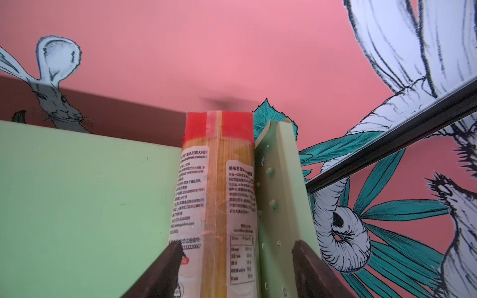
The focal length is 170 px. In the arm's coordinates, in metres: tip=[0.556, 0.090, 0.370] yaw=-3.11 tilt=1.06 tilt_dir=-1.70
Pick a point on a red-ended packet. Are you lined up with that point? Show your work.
Red-ended packet: at (217, 180)
Spot straight below the gripper: (221, 255)
Offset right in the picture ≈ -0.006 m
Offset up in the picture ≈ 0.056 m
Picture right, in the arm's axes = (cos(yaw), sin(yaw)) = (cos(-3.11), sin(-3.11)) = (-1.000, -0.032)
Picture up, in the arm's axes = (-sin(yaw), cos(yaw)) = (0.032, -1.000)
Move = offset right × picture right + offset up × picture up = -0.006 × (-1.000, -0.032) + 0.056 × (0.032, -1.000) = (0.008, -0.056) m
New position = tip + move = (0.556, 0.090) + (0.008, -0.056) = (0.564, 0.034) m
Length of the move = √(0.008² + (-0.056)²) = 0.057 m
Lined up (within 0.02 m)? 0.057 ≥ 0.02, so no
